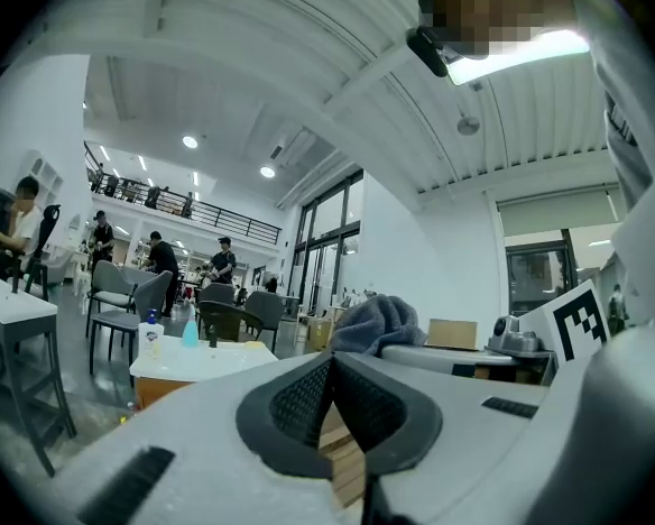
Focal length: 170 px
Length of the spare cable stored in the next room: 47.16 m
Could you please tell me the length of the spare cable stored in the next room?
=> 47.16 m
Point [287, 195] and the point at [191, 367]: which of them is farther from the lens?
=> point [287, 195]
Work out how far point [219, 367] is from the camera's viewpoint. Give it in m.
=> 0.56 meters
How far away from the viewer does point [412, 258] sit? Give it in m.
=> 2.45 meters
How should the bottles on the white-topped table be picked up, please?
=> Gently around the body, keeping them upright.
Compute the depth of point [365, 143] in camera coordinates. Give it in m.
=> 1.58 meters
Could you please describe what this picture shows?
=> A wide-angle view from a gripper shows a bright, high-ceilinged indoor space with tables, grey chairs, several people and an upper level with a railing.
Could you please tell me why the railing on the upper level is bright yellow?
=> The railing on the upper level is actually dark, not bright yellow.
